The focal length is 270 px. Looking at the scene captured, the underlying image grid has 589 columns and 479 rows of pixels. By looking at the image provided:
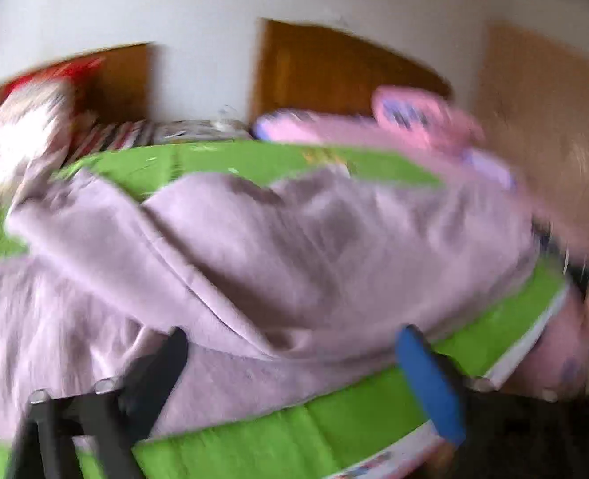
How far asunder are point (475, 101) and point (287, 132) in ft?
8.246

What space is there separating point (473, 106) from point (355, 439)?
10.888ft

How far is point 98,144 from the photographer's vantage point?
88.0 centimetres

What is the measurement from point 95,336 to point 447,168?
4.364 feet

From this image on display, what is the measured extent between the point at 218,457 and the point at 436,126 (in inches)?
65.67

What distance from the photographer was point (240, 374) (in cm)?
14.2

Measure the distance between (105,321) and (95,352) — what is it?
0.025m

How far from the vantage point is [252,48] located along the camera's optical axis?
1299 millimetres

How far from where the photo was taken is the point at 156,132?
113.0 centimetres

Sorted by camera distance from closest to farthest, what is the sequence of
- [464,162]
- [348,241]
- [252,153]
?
[348,241] < [252,153] < [464,162]

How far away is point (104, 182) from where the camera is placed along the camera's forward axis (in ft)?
0.876

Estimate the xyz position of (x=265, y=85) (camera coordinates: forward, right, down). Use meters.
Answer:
(1.365, -0.160, -0.865)

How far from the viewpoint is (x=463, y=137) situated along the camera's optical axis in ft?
4.762

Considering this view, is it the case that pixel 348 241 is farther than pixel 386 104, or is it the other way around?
pixel 386 104

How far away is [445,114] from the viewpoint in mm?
1282

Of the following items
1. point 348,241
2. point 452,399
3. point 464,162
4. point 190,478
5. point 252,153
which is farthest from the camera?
point 464,162

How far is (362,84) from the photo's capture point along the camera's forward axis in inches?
61.66

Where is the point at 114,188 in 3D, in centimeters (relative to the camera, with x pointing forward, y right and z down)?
(25.8, -20.2, -6.0)

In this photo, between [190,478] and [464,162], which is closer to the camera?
[190,478]

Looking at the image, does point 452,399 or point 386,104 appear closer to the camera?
point 452,399

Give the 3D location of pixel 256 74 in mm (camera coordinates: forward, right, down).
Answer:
(1352, -212, -942)

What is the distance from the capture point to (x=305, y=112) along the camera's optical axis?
1378 mm

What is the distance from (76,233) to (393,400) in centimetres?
29.4
